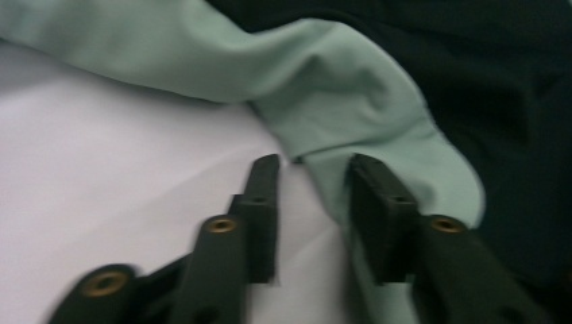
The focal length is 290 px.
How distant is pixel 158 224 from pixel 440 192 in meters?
0.097

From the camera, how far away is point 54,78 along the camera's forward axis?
4.44 inches

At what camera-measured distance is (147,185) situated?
4.11 inches

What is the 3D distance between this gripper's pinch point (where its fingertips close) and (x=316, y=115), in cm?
2.6

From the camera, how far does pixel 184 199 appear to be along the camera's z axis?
106mm

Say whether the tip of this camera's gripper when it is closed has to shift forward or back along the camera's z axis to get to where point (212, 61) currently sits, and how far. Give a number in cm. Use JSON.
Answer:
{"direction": "back", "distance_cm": 2.4}

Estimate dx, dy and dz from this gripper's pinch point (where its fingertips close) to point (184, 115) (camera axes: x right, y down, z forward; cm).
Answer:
(-5.1, -2.6, 0.5)

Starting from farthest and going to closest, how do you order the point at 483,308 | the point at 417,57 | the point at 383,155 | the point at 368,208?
the point at 417,57
the point at 383,155
the point at 368,208
the point at 483,308

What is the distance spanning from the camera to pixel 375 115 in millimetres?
99

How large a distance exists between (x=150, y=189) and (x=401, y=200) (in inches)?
3.29

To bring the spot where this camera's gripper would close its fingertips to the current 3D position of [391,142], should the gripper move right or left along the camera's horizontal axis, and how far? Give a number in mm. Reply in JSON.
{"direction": "right", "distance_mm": 28}

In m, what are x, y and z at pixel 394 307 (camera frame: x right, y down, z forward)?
(0.030, 0.041, 0.082)

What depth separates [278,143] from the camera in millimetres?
105

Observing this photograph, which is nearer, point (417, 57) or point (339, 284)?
point (339, 284)

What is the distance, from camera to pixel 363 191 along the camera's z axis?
0.267 feet

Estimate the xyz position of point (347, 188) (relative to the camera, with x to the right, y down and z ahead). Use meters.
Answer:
(0.020, 0.009, 0.096)

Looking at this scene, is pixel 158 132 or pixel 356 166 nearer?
pixel 356 166

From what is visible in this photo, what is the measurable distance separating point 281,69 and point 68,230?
3.37 inches

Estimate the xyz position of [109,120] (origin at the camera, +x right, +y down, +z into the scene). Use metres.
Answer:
(-0.067, -0.016, 0.110)

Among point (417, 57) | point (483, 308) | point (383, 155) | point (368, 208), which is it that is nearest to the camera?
point (483, 308)

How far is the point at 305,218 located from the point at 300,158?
2.1 centimetres

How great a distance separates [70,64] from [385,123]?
0.122 meters

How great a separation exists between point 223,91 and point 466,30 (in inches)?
5.33

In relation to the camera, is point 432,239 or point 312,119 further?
point 312,119

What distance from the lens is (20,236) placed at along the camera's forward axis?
0.293 feet

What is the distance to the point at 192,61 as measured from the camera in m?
0.090

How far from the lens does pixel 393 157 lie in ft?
0.335
